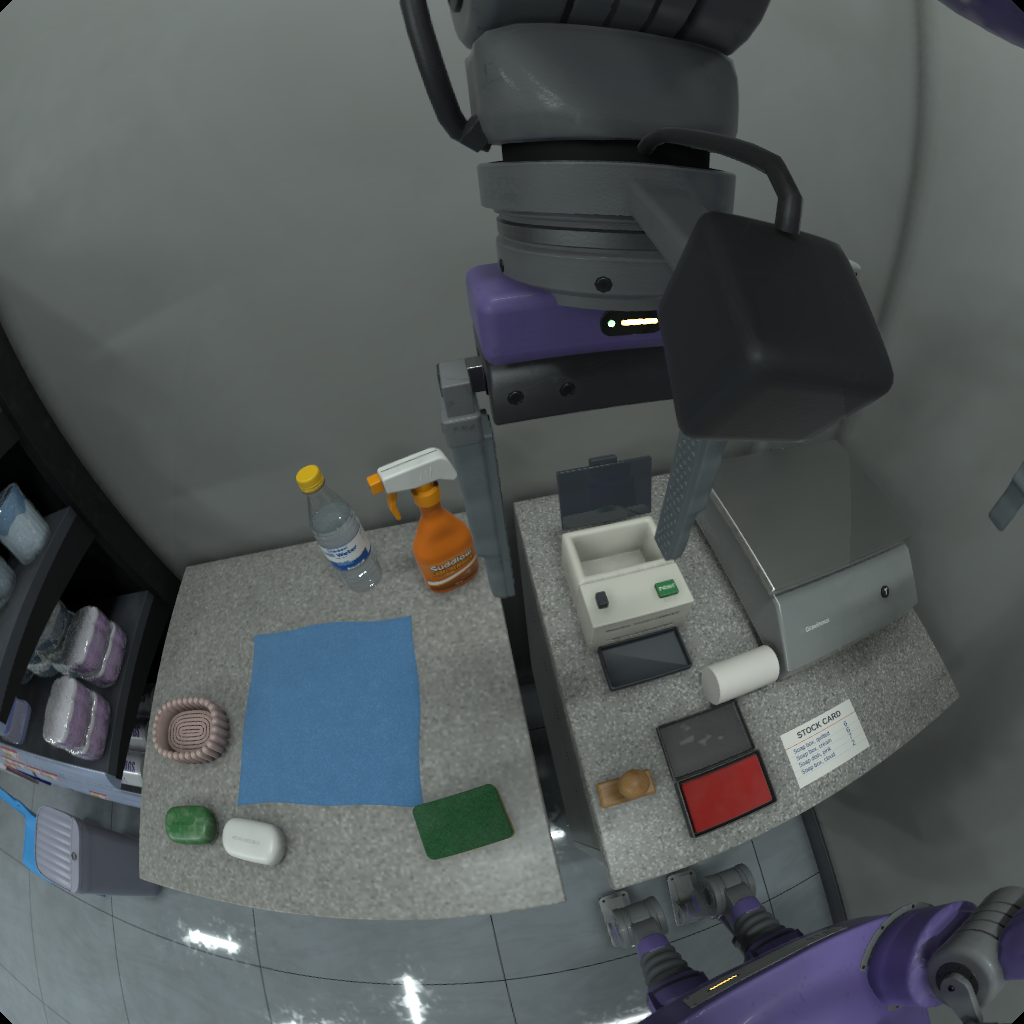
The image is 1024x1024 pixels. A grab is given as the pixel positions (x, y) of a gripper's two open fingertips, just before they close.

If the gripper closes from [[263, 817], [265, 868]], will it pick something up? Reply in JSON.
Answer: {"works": true}

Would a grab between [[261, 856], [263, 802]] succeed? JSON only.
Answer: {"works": false, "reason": "finger_hits_object"}

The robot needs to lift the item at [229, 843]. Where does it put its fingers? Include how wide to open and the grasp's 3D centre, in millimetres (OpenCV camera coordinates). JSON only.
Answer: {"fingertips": [[257, 869], [259, 814]], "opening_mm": 75, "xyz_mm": [-310, 402, 352]}

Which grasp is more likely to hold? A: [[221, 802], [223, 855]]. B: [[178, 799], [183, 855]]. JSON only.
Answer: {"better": "B", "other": "slips"}

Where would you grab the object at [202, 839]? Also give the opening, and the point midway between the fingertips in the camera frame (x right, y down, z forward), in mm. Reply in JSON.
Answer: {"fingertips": [[194, 801], [198, 852]], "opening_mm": 75, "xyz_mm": [-417, 416, 351]}

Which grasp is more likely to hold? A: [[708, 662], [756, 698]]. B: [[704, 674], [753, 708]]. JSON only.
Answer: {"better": "A", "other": "finger_hits_object"}

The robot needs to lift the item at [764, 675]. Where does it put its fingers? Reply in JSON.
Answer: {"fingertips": [[729, 654], [749, 701]]}

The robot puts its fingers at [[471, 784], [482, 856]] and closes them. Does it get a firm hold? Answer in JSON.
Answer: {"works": true}

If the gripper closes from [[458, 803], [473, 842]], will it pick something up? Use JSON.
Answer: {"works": false, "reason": "too_narrow"}

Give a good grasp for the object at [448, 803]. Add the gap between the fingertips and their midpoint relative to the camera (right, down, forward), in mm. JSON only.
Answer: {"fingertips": [[453, 788], [478, 857]], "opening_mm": 86, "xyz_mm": [-50, 338, 382]}

